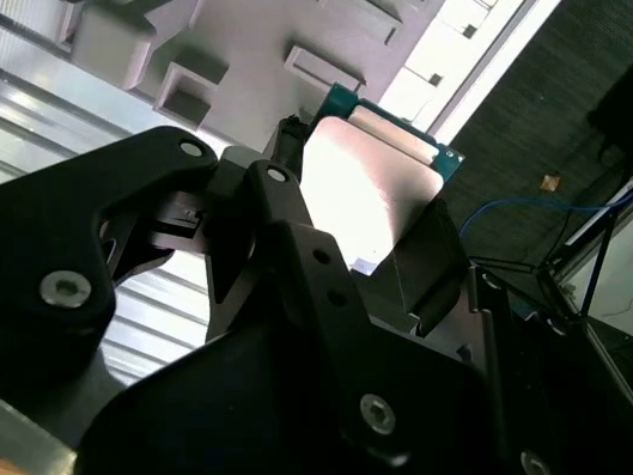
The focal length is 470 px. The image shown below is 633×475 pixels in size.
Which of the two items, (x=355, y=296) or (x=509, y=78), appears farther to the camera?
(x=509, y=78)

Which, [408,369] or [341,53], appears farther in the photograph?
[341,53]

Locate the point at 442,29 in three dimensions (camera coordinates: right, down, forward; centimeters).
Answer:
(8.8, -14.5, 32.2)

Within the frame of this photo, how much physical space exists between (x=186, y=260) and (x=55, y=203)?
37.6 cm

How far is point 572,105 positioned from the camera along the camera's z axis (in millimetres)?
1168

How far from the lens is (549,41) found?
108.0 centimetres

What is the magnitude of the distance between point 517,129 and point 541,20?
976 mm

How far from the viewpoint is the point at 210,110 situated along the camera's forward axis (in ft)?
1.16

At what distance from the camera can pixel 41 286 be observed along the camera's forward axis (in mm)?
63

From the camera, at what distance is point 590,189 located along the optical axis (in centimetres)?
129.7

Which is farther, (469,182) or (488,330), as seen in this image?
(469,182)

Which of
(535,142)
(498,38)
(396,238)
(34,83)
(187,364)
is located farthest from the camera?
(535,142)

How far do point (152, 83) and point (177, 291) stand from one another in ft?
0.68

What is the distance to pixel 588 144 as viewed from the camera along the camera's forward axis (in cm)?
122.3

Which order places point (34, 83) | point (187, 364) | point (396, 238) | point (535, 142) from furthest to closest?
point (535, 142)
point (34, 83)
point (396, 238)
point (187, 364)

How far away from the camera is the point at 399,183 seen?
0.15 meters

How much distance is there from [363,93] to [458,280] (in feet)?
0.80

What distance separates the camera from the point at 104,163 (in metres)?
0.09

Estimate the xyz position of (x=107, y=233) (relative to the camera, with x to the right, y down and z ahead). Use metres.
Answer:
(-0.037, -0.001, 0.084)

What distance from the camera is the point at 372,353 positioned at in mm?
73

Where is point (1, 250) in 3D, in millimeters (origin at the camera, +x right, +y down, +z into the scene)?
(-43, 2, 64)

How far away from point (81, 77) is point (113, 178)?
1.028 ft

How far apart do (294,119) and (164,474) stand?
0.382 ft
